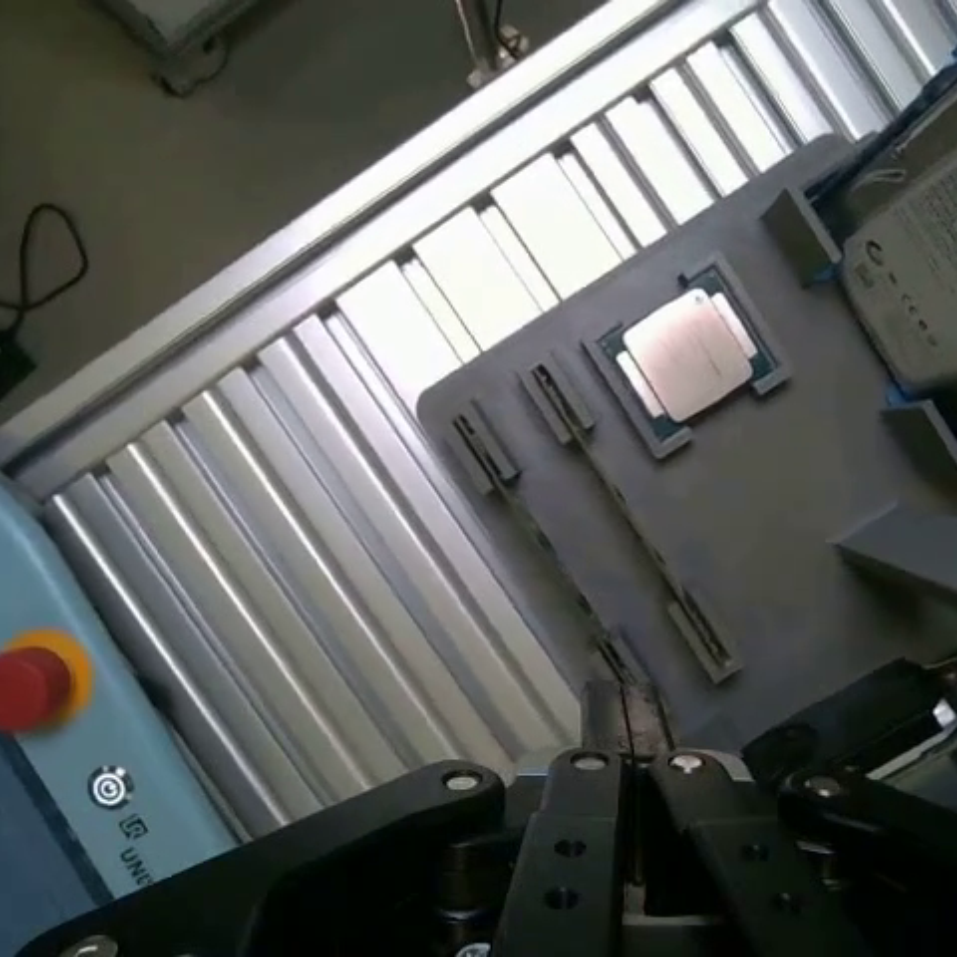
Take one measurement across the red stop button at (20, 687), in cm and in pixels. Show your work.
Actual size ≈ 2.9 cm
Endpoints: (20, 648), (20, 730)
Size in pixels = 730 − 648 = 82 px
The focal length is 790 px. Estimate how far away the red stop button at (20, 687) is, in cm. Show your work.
Depth = focal length × actual size / size in pixels = 790 × 2.9 / 82 = 27.9 cm
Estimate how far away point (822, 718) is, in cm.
28.4
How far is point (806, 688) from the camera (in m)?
0.32
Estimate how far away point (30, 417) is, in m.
0.34
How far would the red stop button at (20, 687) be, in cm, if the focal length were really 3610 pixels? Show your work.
Depth = focal length × actual size / size in pixels = 3610 × 2.9 / 82 = 127.7 cm
